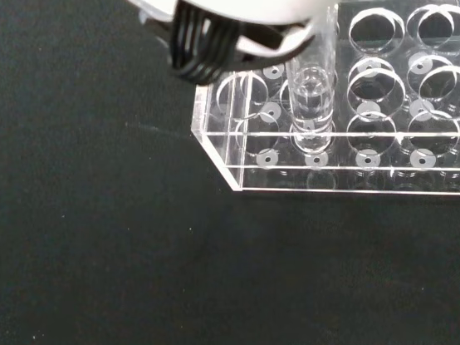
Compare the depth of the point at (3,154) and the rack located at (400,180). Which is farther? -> point at (3,154)
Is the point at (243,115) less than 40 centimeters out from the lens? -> yes
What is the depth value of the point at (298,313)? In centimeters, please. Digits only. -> 23.0
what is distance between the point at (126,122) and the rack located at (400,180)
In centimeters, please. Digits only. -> 14.6
